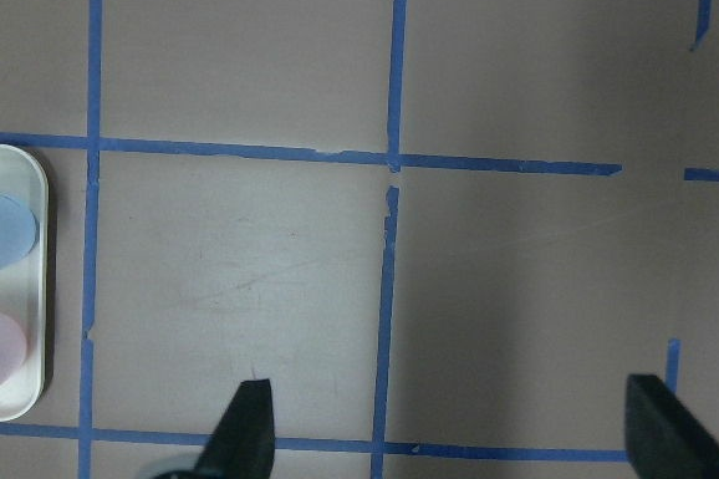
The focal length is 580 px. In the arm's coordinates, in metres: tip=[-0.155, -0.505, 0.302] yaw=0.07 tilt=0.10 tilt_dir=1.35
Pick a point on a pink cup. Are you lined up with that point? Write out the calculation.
Pink cup: pixel (13, 336)
Where the gripper would land: (409, 247)
Error right in the picture ≈ -0.314 m
Error up in the picture ≈ -0.060 m
Picture right, in the arm's axes = (cos(yaw), sin(yaw)) = (cos(0.07), sin(0.07)) = (0.998, 0.070)
Picture up, in the arm's axes = (-sin(yaw), cos(yaw)) = (-0.070, 0.998)
Move = error right × picture right + error up × picture up = -0.314 × (0.998, 0.070) + (-0.060) × (-0.070, 0.998) = (-0.309, -0.082) m
Goal = tip + move = (-0.155, -0.505) + (-0.309, -0.082) = (-0.464, -0.587) m
Distance to move = √((-0.309)² + (-0.082)²) = 0.320 m
Lined up (within 0.02 m)? 0.320 ≥ 0.02, so no
